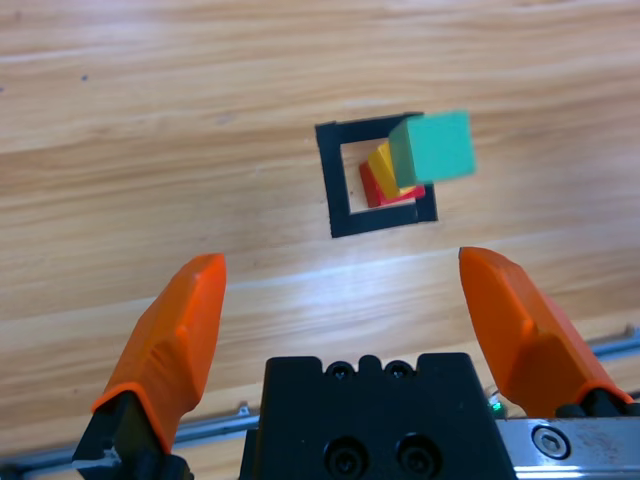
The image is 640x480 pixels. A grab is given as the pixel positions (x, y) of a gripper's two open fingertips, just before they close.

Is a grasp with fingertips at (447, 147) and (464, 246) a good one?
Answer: No

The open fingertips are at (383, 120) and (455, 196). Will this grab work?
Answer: Yes

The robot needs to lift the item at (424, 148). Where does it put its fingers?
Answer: [[408, 104], [433, 207]]

